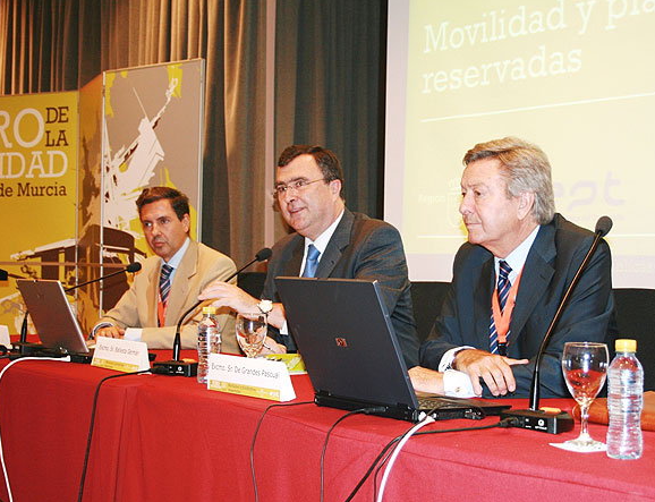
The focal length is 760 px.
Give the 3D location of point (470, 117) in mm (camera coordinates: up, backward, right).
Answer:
(624, -3541, 669)

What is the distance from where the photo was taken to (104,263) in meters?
4.86

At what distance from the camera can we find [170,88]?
15.1 feet

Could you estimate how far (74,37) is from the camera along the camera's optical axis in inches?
241

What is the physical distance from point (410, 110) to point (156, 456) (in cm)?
249

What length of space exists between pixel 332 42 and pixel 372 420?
146 inches

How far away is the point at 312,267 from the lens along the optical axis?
290cm

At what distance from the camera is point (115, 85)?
4.88 m

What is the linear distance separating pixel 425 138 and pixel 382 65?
554 mm

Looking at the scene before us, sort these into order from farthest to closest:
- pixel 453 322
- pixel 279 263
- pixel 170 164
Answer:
pixel 170 164 > pixel 279 263 > pixel 453 322

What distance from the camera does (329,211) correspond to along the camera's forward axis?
2909 millimetres

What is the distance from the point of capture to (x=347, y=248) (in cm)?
279

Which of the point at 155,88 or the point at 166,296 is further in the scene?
the point at 155,88

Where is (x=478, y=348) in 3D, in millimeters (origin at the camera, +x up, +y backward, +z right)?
(-293, -2276, 455)

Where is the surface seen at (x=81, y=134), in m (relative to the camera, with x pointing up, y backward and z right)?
(0.79, -5.15, -1.66)

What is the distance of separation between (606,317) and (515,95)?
1.66 metres

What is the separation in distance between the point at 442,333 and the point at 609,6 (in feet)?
5.30

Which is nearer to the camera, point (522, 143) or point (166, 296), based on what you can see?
point (522, 143)

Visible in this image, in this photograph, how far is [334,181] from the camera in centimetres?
295

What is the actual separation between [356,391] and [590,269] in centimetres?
87

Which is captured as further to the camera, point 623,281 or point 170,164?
point 170,164

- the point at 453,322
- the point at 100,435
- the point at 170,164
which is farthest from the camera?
the point at 170,164

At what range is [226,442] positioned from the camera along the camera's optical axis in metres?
1.61
